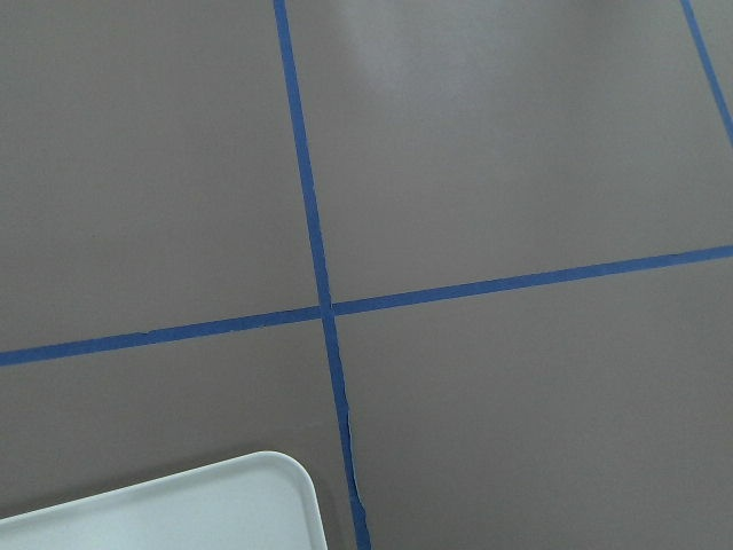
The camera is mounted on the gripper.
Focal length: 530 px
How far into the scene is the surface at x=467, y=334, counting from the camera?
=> around 0.418 metres
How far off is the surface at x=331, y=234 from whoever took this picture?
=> around 0.422 metres
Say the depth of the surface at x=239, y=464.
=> around 0.371 metres
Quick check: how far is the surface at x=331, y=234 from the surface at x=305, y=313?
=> around 0.067 metres
